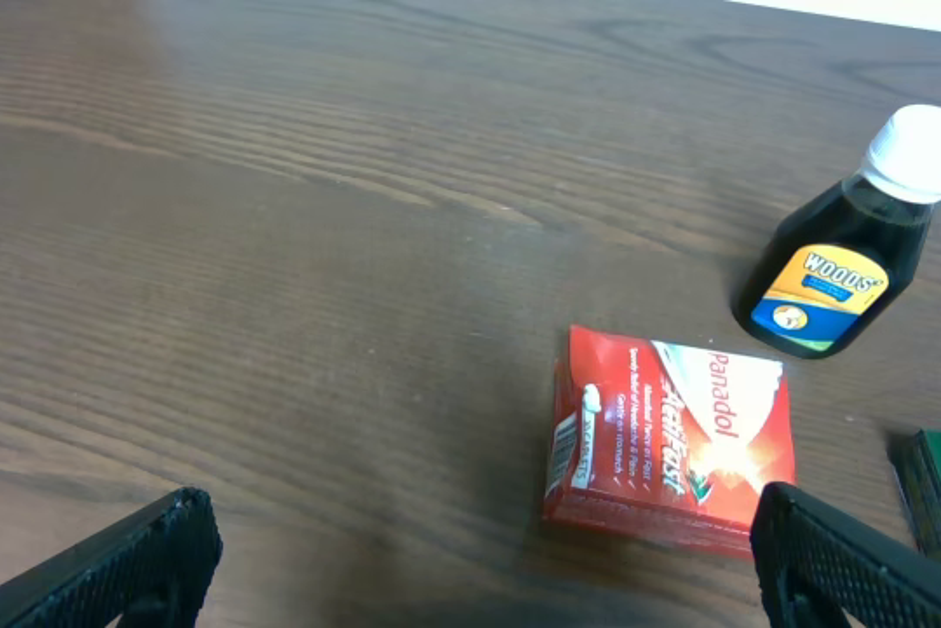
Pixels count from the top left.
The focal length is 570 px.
Given the gripper's current pointing direction, how far ahead of the fingertips is the bottle?
a. 0.074 m
b. 0.135 m
-> b
How far does the arm still need to advance before the fingertips are even with the red box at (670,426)?
a. 0.149 m
b. 0.092 m
c. 0.242 m
d. 0.393 m
-> b
which way to nudge the arm for the bottle, left or right
a. right
b. left
-> a
